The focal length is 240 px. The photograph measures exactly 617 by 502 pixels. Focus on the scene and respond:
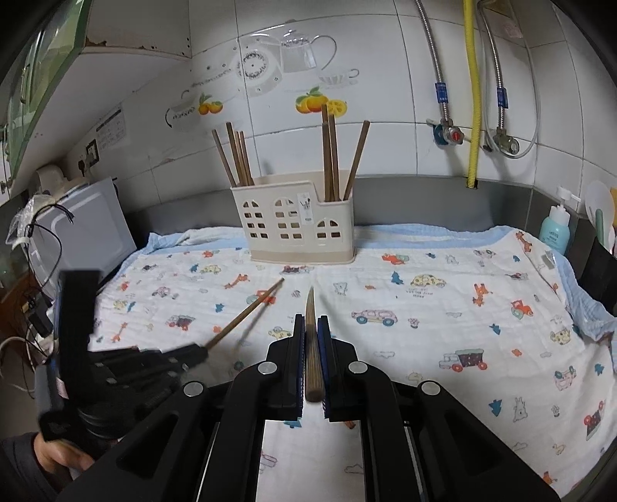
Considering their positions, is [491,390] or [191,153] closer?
[491,390]

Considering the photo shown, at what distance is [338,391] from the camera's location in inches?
2.84

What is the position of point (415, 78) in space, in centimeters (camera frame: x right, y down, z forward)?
(20.7, -35.2, 31.8)

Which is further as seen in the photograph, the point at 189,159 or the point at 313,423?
the point at 189,159

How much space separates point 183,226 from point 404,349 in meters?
0.58

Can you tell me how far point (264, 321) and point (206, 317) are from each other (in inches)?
3.66

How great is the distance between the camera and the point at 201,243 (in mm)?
541

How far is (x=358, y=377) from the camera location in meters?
0.07

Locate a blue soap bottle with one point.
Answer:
(554, 232)

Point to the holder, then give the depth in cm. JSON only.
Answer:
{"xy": [295, 228], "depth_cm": 37.5}

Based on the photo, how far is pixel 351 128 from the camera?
0.41 metres

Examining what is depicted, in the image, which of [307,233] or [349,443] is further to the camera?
[307,233]

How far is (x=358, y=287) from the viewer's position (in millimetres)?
331

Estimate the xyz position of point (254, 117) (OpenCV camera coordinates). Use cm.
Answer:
(-11.2, -30.3, 42.1)

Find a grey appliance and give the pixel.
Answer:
[81, 236]

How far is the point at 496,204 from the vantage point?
0.39 metres

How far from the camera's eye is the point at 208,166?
0.50 meters

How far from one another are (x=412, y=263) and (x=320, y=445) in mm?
302

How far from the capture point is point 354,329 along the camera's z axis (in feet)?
0.88

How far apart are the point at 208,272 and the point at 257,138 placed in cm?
29.3
